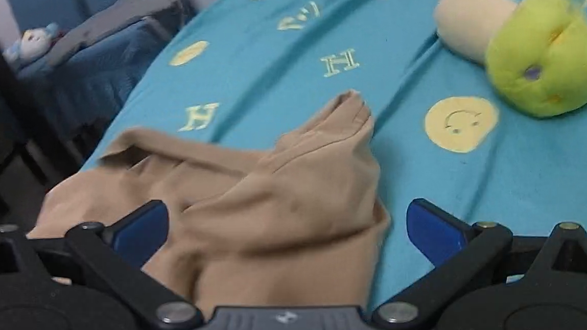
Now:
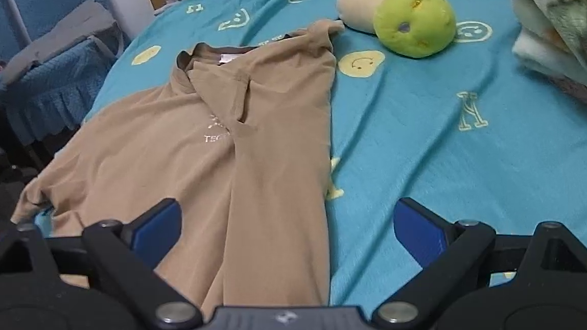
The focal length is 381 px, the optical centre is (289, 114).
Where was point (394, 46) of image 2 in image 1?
[512, 97]
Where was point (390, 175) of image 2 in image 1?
out of view
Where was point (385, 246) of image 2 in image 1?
out of view
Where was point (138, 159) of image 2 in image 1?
hidden
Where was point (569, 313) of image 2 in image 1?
on the gripper
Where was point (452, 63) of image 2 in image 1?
out of view
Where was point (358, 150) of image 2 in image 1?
hidden
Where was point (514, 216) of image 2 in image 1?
out of view
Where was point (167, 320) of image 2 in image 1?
on the gripper
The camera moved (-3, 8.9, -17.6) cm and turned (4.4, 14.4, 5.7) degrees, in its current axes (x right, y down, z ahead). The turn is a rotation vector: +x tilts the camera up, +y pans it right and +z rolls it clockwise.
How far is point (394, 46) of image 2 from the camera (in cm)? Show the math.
Same point in image 1: (512, 97)
Lens distortion: too large to triangulate
Depth ~ 51.2 cm
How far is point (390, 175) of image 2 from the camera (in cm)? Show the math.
Same point in image 1: out of view, so can't triangulate
Depth ~ 33.2 cm
